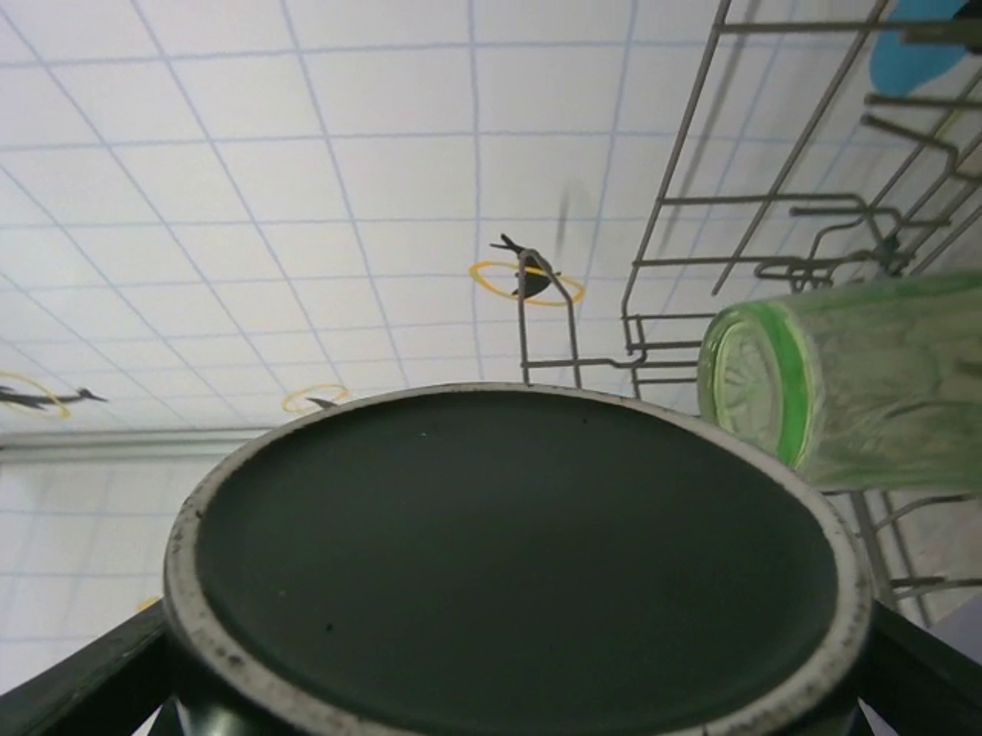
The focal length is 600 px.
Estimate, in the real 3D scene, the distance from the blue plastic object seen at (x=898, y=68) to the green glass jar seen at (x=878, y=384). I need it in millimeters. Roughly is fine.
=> 266 mm
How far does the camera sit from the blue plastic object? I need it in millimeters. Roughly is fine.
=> 334 mm
